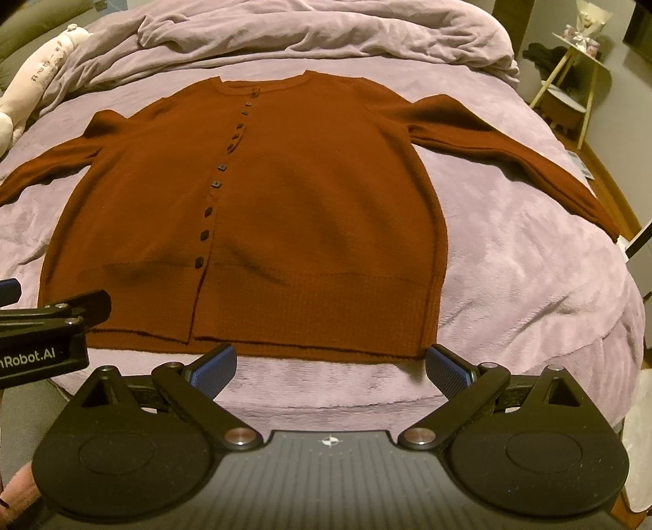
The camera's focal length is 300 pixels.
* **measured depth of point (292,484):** 44 mm.
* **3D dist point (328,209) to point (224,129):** 229 mm.
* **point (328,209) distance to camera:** 306 mm.
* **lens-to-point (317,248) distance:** 287 mm.
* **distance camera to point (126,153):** 354 mm.
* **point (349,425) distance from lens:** 223 mm.
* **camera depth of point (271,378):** 238 mm.
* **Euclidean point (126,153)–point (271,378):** 387 mm.
